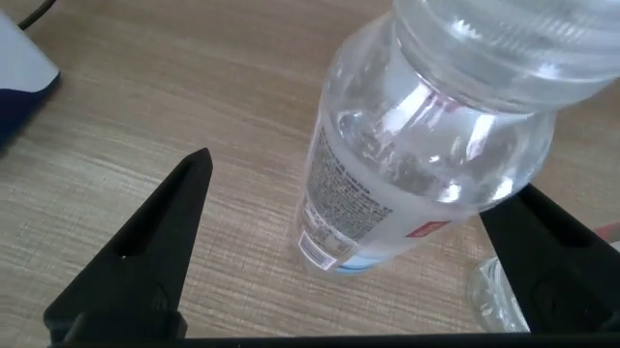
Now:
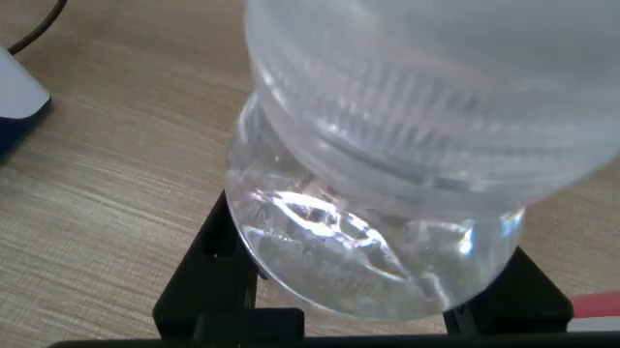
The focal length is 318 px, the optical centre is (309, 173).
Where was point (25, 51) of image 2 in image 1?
[32, 28]
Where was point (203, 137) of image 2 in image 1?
[205, 108]
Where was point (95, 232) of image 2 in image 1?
[108, 196]
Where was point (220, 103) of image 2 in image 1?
[220, 77]
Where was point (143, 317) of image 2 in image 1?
hidden
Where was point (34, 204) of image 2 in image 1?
[51, 171]
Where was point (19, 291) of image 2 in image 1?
[44, 247]
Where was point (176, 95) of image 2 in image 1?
[178, 69]
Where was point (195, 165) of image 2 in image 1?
[198, 134]
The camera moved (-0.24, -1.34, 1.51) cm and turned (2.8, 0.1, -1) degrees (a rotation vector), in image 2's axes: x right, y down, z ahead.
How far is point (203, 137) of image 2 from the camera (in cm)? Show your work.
Same point in image 1: (205, 108)
Lens distortion: small
Without the rotation = (205, 108) rotated by (-2.8, -0.1, 1) degrees = (206, 122)
Shift in y = 122 - 137 = -15 px
Pixels from centre = 122 - 173 = -51 px
Depth = (focal length * move down - pixels from centre * move ahead) / shift = (318 * (-1.34) - (-51) * 1.51) / (-15) = (-426.12 - (-77.01)) / (-15) = -349.11 / (-15) = 23.3 cm
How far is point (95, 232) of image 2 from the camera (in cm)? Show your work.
Same point in image 1: (108, 196)
Lens distortion: small
Without the rotation = (108, 196) rotated by (-2.8, -0.1, 1) degrees = (106, 208)
Shift in y = 208 - 232 = -24 px
Pixels from centre = 208 - 173 = 35 px
Depth = (focal length * move down - pixels from centre * move ahead) / shift = (318 * (-1.34) - 35 * 1.51) / (-24) = (-426.12 - 52.85) / (-24) = -478.97 / (-24) = 20.0 cm
